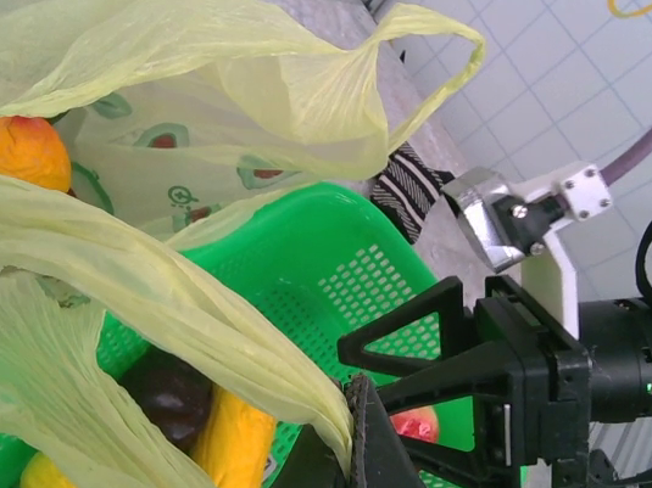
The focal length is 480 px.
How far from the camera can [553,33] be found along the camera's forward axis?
0.673m

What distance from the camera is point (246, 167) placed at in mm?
308

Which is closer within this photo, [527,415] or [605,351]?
[527,415]

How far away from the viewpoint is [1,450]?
249 mm

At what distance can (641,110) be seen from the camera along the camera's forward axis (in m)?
0.623

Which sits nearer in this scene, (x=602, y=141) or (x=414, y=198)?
(x=414, y=198)

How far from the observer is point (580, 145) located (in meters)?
0.684

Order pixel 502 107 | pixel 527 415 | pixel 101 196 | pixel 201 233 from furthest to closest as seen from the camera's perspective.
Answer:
pixel 502 107 → pixel 101 196 → pixel 201 233 → pixel 527 415

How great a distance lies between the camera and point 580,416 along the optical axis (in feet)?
0.590

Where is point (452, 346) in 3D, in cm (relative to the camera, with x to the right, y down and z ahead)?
(7.1, 5.7, 26.5)

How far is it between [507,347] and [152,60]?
19.6 centimetres

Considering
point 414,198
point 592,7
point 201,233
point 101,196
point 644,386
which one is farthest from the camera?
point 592,7

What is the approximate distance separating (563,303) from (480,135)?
0.636 metres

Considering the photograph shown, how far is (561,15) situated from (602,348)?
62.4 centimetres

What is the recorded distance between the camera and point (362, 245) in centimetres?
38.9

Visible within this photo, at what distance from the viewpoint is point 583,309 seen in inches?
8.73

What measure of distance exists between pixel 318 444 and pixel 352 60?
0.237 metres

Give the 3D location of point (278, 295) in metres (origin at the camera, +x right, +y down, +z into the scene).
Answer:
(-0.040, 0.043, 0.409)

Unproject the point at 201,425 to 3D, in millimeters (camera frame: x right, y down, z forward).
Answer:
(-72, 105, 278)

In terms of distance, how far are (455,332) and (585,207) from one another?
0.345 ft

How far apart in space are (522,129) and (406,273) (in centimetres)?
47.4

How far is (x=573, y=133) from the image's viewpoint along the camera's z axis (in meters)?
0.687

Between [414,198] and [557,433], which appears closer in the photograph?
[557,433]
